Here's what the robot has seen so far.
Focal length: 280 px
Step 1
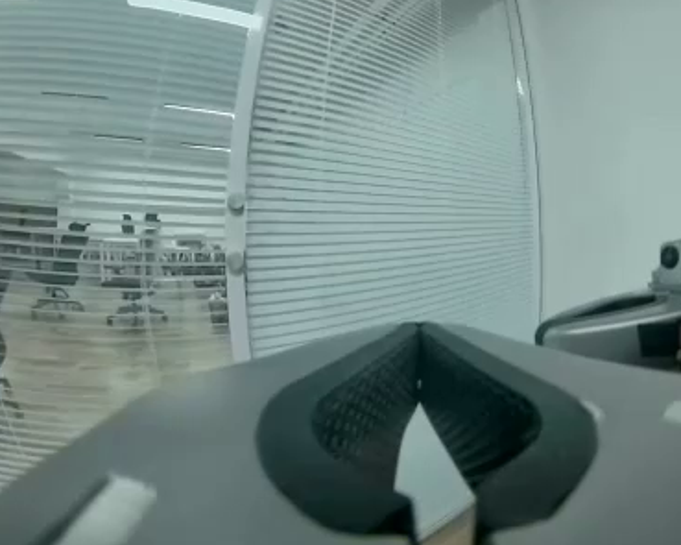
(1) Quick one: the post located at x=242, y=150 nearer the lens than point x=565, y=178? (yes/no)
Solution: Yes
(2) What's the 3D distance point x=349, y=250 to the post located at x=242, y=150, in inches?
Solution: 11 inches
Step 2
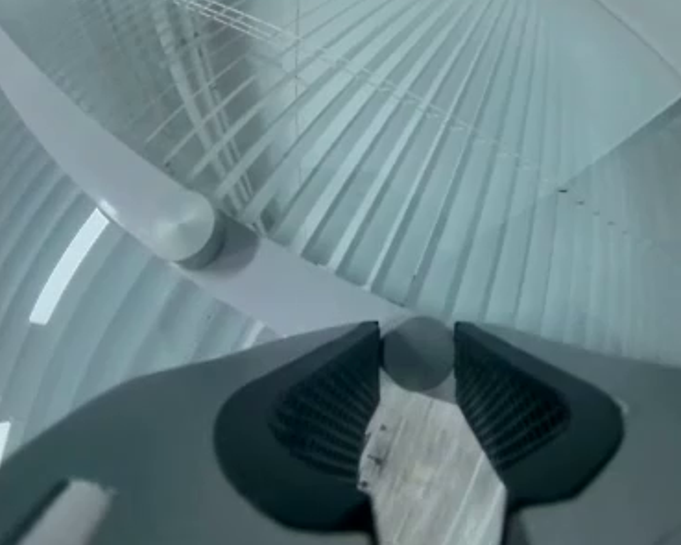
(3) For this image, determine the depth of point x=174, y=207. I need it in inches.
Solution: 4 inches
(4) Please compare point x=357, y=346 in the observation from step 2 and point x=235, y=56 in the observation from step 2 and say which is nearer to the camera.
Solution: Point x=357, y=346 in the observation from step 2
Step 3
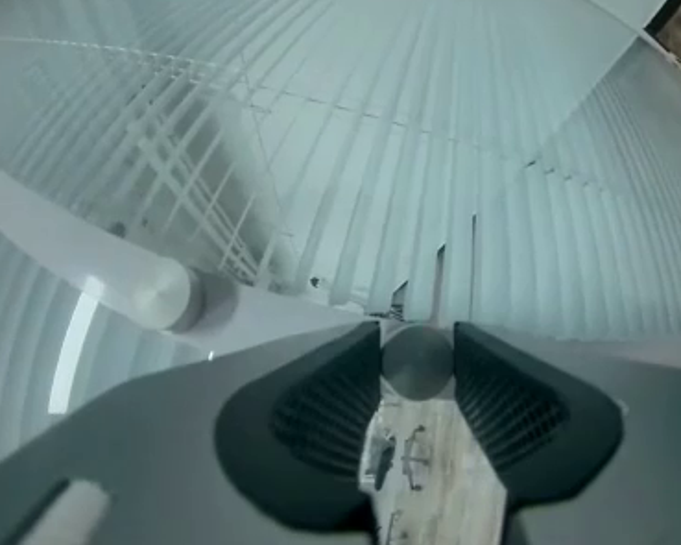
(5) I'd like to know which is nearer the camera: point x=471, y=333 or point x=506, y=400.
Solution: Point x=506, y=400
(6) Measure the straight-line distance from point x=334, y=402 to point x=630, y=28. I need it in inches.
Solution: 47 inches
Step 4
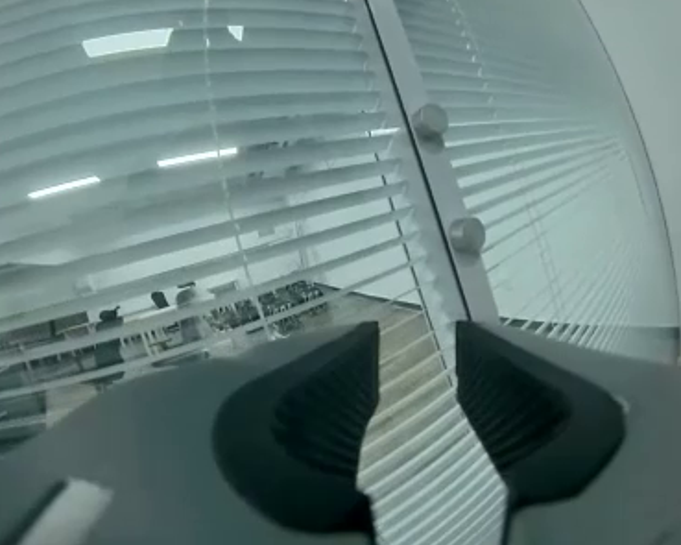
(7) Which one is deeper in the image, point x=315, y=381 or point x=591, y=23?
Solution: Point x=591, y=23
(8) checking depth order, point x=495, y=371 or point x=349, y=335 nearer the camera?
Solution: Point x=495, y=371
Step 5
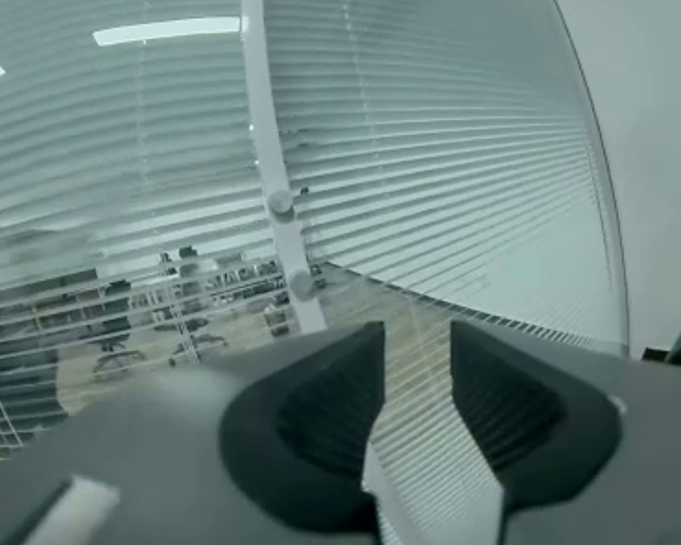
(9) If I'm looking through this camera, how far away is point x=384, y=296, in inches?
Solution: 16 inches
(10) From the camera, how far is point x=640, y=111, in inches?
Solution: 16 inches
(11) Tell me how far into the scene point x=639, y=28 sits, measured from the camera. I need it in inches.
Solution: 12 inches
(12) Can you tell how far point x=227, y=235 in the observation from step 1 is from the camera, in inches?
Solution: 18 inches
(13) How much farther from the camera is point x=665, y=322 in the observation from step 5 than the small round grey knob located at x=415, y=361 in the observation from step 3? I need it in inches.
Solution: 18 inches
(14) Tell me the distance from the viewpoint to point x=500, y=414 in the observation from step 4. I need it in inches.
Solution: 3 inches
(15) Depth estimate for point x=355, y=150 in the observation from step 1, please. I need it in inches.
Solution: 22 inches
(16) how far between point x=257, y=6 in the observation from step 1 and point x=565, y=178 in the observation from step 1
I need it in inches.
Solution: 42 inches
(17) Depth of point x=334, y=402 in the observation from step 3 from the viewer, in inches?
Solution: 3 inches
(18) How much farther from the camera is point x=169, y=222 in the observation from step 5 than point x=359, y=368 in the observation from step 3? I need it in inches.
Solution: 7 inches
